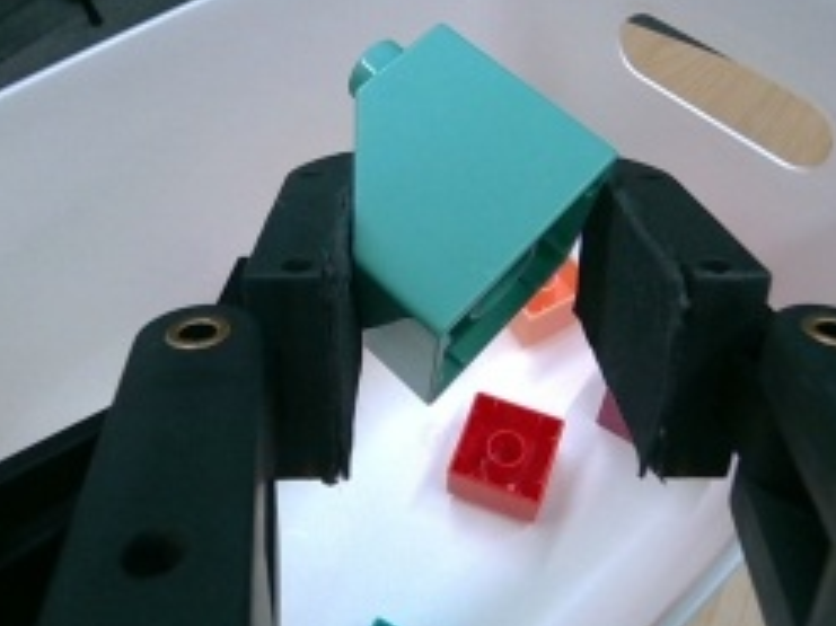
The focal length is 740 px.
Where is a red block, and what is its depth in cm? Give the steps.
Location: (502, 451)
Edges: (486, 510), (521, 408)
Size in pixels = √((521 − 486)² + (510 − 408)²) = 108 px
True size ≈ 3.6 cm
Distance = focal length × true size / size in pixels = 740 × 3.6 / 108 = 24.7 cm
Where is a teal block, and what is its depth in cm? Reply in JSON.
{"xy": [475, 201], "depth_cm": 10.0}
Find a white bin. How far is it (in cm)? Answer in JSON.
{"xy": [52, 228], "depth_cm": 20.7}
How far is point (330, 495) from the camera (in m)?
0.26
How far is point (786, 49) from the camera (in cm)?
21.9
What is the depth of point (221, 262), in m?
0.26
